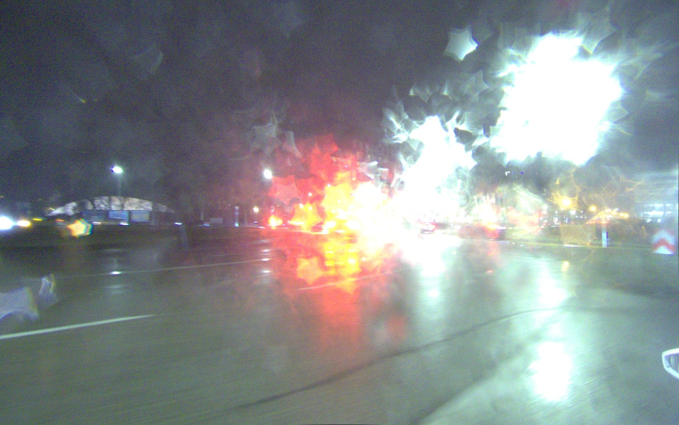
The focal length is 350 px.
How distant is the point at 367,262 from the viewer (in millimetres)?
10524

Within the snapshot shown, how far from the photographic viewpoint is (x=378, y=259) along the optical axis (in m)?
11.2

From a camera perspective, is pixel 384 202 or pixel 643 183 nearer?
pixel 643 183

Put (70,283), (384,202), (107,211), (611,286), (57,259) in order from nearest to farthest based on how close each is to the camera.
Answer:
(70,283)
(611,286)
(57,259)
(384,202)
(107,211)

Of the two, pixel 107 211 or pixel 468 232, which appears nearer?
pixel 468 232

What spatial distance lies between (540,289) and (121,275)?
9051mm

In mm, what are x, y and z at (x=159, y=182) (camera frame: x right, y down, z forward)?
(-12072, -2080, 23040)

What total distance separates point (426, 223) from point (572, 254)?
29836mm

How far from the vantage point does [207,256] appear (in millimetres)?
11517

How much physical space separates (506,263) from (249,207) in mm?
64400

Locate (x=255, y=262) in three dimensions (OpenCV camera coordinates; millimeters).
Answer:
(-2558, 1341, 10252)

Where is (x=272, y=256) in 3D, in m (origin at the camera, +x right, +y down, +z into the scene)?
(-2.33, 1.33, 11.62)

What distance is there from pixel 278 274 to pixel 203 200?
209 ft

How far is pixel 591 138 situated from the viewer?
694 inches

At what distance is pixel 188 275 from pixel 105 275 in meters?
1.78

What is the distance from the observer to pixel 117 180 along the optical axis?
78.1m

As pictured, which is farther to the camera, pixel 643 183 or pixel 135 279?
pixel 643 183

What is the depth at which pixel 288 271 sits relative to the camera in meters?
8.80

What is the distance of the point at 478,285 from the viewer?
7556mm

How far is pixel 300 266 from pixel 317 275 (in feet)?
4.29

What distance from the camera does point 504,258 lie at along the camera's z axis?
12.9 m

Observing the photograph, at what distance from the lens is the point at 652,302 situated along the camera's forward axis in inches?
251

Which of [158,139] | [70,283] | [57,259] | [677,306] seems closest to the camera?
[677,306]
